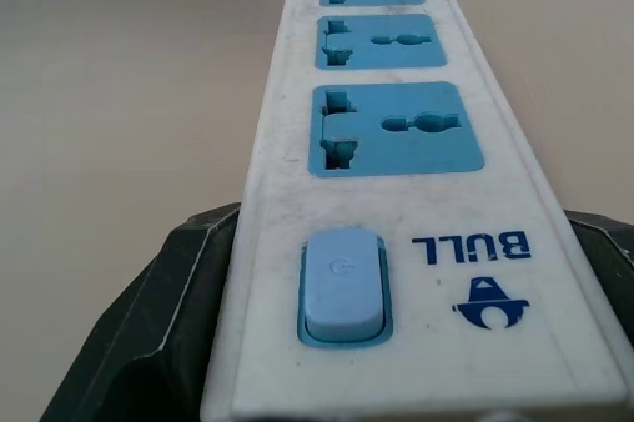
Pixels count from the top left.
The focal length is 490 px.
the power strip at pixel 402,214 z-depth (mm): 81
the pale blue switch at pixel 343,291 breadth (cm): 1.1
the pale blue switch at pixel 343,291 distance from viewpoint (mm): 67
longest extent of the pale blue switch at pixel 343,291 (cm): 1.6
